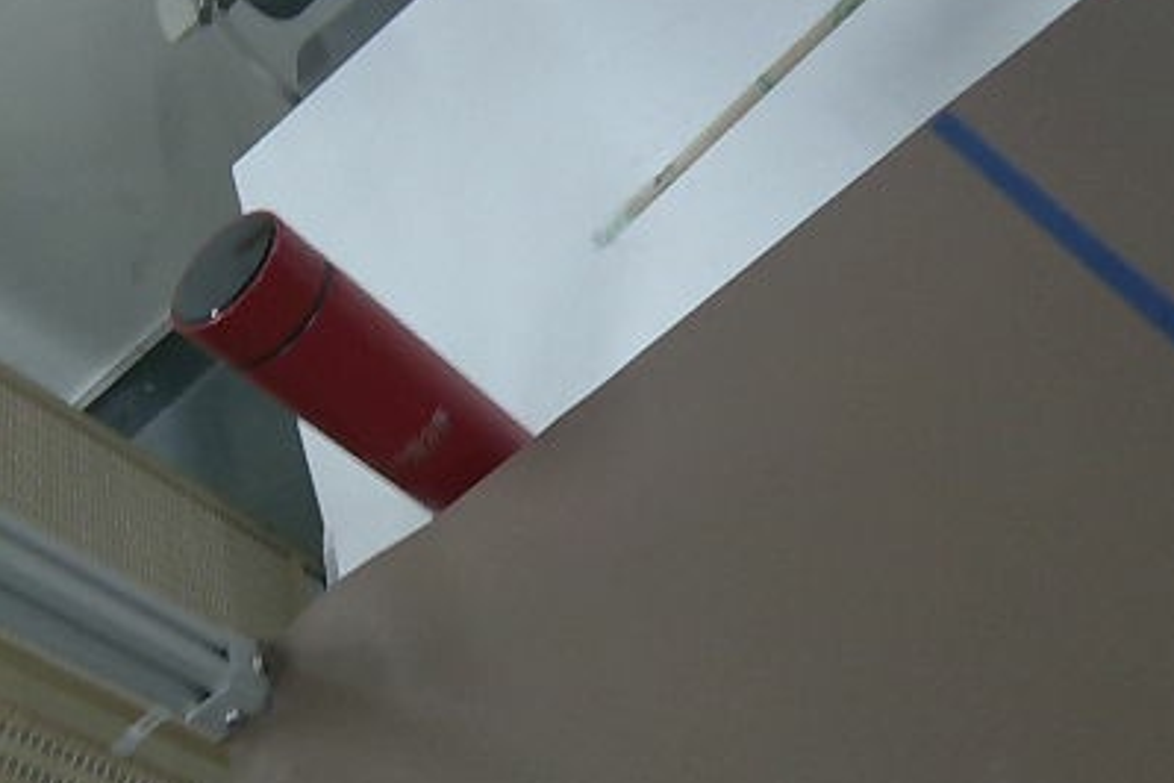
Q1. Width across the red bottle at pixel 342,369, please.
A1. Roughly 0.060 meters

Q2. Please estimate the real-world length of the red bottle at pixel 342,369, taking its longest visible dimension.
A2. Roughly 0.156 meters

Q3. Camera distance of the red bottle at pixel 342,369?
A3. Roughly 0.557 meters

